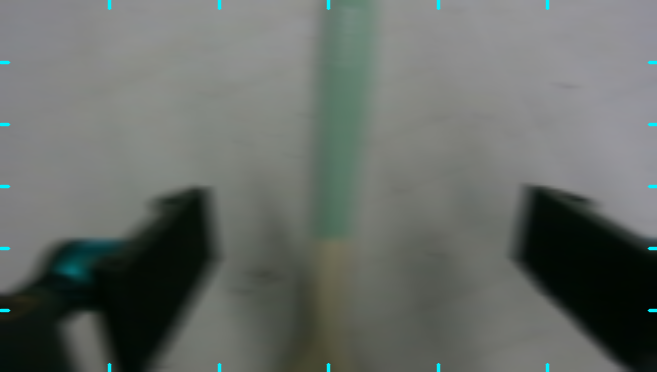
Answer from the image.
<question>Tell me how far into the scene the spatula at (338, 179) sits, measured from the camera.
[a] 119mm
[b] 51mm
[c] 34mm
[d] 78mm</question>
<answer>[a]</answer>
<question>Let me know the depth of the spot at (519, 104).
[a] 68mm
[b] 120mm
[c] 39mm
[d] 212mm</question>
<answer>[b]</answer>
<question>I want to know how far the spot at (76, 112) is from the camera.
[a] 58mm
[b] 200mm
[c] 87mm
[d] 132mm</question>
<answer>[d]</answer>
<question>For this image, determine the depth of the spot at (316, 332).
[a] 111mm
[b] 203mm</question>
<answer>[a]</answer>
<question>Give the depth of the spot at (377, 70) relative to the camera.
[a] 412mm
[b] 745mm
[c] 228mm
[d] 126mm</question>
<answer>[d]</answer>
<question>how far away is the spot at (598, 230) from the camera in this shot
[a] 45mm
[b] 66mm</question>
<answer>[b]</answer>
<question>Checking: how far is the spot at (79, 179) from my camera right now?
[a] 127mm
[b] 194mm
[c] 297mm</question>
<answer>[a]</answer>
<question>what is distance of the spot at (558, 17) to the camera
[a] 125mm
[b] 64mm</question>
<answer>[a]</answer>
